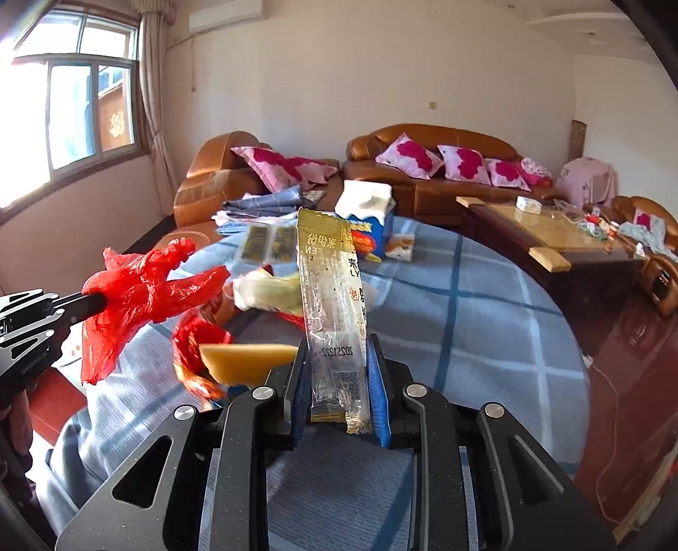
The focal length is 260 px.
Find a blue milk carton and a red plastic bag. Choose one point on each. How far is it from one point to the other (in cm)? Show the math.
Blue milk carton: at (365, 203), depth ≈ 34.8 cm
Red plastic bag: at (135, 285), depth ≈ 16.2 cm
Difference in the image plane ≈ 22.7 cm
Depth difference = 34.8 − 16.2 = 18.6 cm
Straight-line distance = √(difference in the image plane² + depth difference²) = √(22.7² + 18.6²) = 29.3 cm
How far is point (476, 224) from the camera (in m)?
1.199
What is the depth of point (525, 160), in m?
2.004
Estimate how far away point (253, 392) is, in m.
0.076
